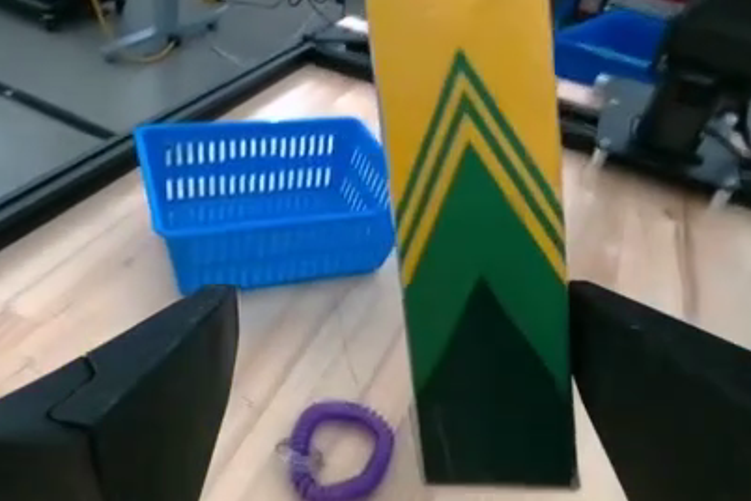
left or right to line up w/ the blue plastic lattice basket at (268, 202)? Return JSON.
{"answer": "left"}
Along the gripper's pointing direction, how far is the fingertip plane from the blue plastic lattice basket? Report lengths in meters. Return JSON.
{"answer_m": 0.306}
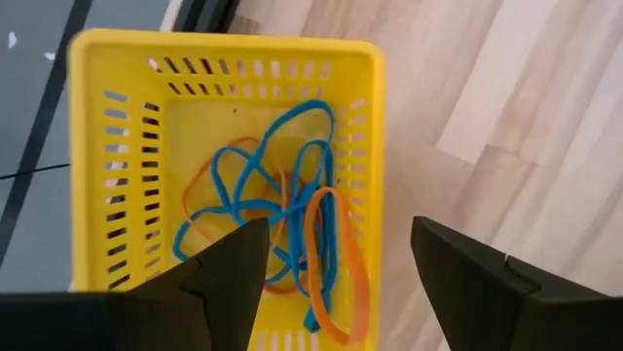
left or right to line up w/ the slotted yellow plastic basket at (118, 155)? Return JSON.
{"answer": "left"}
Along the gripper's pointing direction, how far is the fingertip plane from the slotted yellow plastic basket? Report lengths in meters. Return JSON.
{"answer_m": 0.026}
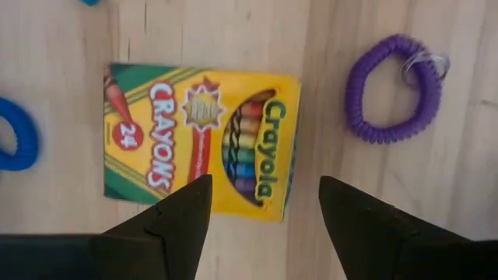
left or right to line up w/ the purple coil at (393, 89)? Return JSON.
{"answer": "right"}
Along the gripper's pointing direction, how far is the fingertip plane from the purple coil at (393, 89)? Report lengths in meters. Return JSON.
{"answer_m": 0.038}
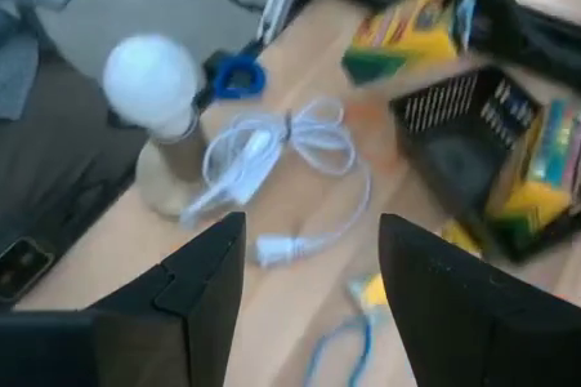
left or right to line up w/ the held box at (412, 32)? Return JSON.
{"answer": "right"}
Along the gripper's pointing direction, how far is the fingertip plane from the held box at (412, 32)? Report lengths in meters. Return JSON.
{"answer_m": 0.240}
